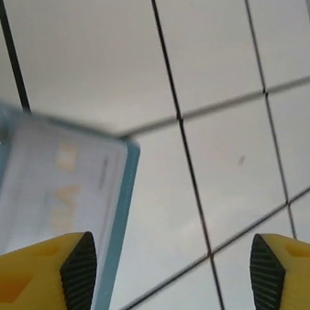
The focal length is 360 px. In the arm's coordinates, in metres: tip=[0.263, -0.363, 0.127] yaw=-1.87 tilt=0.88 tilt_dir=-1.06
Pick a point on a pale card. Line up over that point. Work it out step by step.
Pale card: at (55, 189)
Going straight down, the gripper lands at: (29, 209)
Error right in the image ≈ 0.013 m
Error up in the image ≈ 0.009 m
Image right, in the arm's axes = (cos(yaw), sin(yaw)) = (cos(-1.87), sin(-1.87)) = (-0.295, -0.956)
Image up, in the arm's axes = (-sin(yaw), cos(yaw)) = (0.956, -0.295)
Move = error right · image right + error up · image up = 0.013 · (-0.295, -0.956) + 0.009 · (0.956, -0.295) = (0.005, -0.015) m
New position = tip + move = (0.263, -0.363) + (0.005, -0.015) = (0.268, -0.378) m
Length of the move = √(0.005² + (-0.015)²) = 0.016 m
Lined up to begin with (within 0.02 m)? 0.016 < 0.02, so yes
